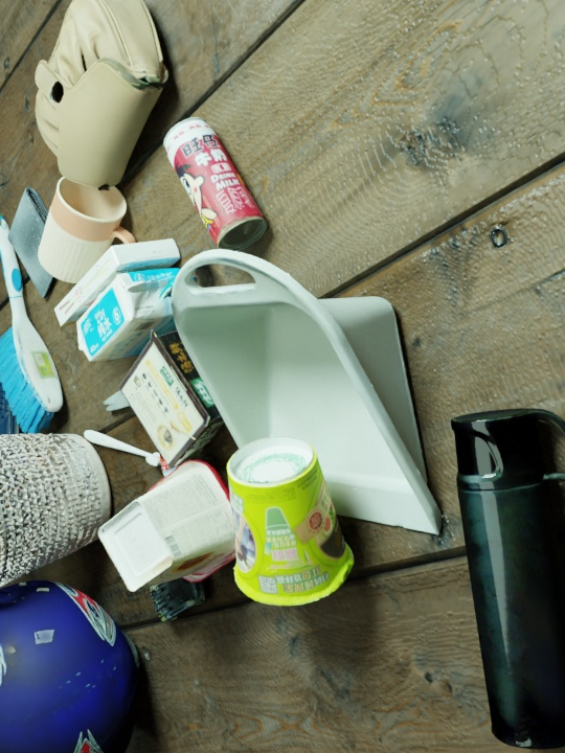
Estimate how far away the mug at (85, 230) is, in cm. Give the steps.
Edge pixels: (73, 181), (73, 284)
Real size ≈ 12.2 cm
Apparent size = 284 − 181 = 103 px
Focal length ≈ 960 px
Depth = focal length × real size ÷ apparent size = 960 × 12.2 ÷ 103 = 113.7 cm
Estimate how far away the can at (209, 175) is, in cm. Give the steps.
Edge pixels: (179, 122), (249, 247)
Real size ≈ 14.2 cm
Apparent size = √((249 − 179)² + (247 − 122)²) = 143 px
Depth = focal length × real size ÷ apparent size = 960 × 14.2 ÷ 143 = 95.3 cm
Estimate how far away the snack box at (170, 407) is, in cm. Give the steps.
Edge pixels: (145, 347), (205, 445)
Real size ≈ 12.3 cm
Apparent size = √((205 − 145)² + (445 − 347)²) = 115 px
Depth = focal length × real size ÷ apparent size = 960 × 12.3 ÷ 115 = 102.7 cm
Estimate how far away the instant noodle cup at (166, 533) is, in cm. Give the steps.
Edge pixels: (113, 564), (229, 495)
Real size ≈ 14.3 cm
Apparent size = √((229 − 113)² + (564 − 495)²) = 135 px
Depth = focal length × real size ÷ apparent size = 960 × 14.3 ÷ 135 = 101.7 cm
